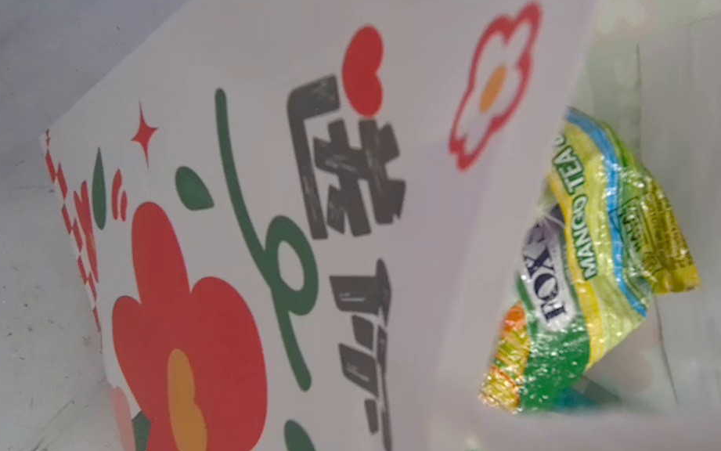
Q1. Estimate how far from the lens the surface at (x=716, y=128) is. I need it in inches.
A1. 6.0 inches.

Q2. Depth of the surface at (x=68, y=429) from the viewer? I need it in inches.
A2. 10.7 inches.

Q3. Distance of the surface at (x=578, y=194) from camera < 3 inches? Answer yes or no.
A3. No.

